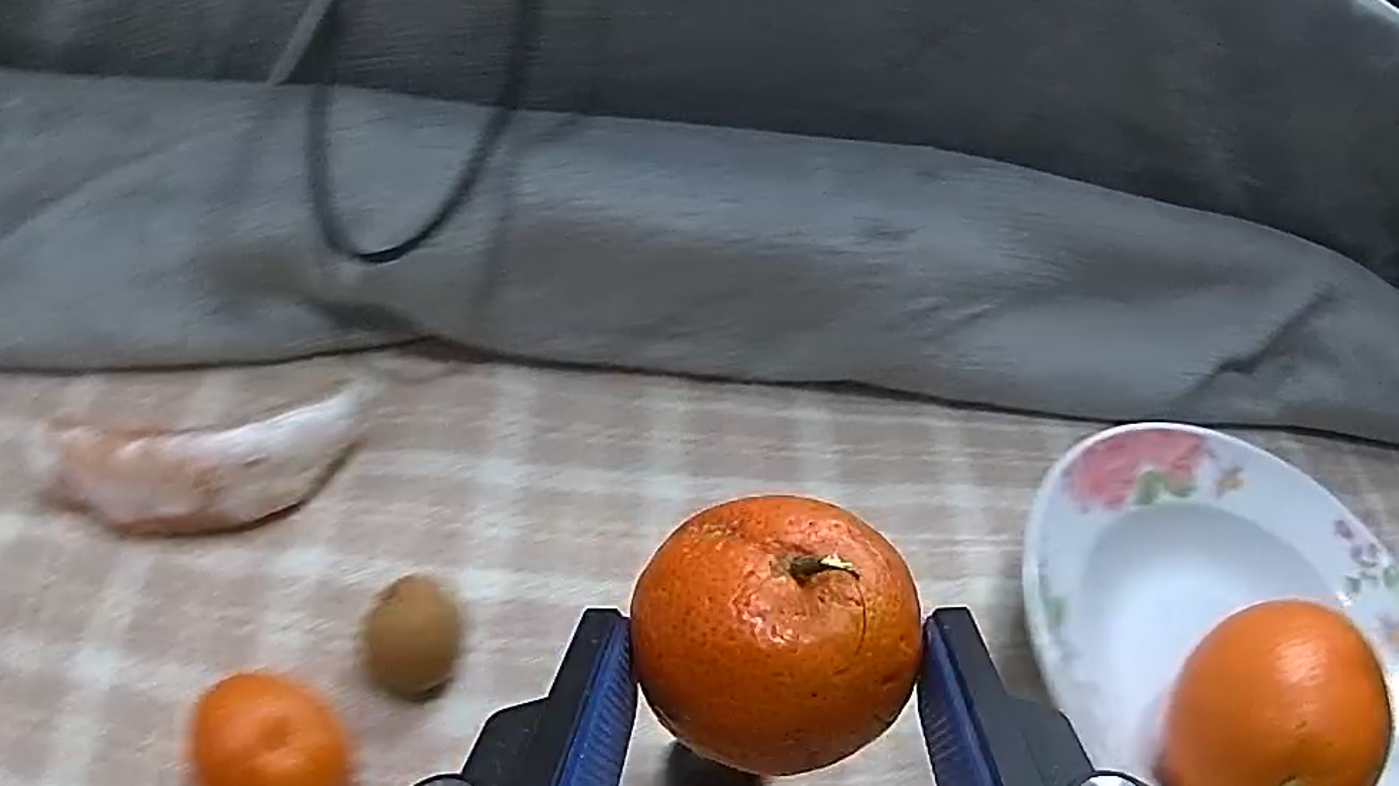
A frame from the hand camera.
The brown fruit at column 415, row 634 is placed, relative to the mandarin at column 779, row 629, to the left in this shot.
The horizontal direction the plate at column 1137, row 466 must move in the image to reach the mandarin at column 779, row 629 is left.
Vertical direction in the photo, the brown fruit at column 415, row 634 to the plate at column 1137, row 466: up.
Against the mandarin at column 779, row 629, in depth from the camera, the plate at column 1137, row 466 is farther.
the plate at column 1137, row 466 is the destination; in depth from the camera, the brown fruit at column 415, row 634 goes farther
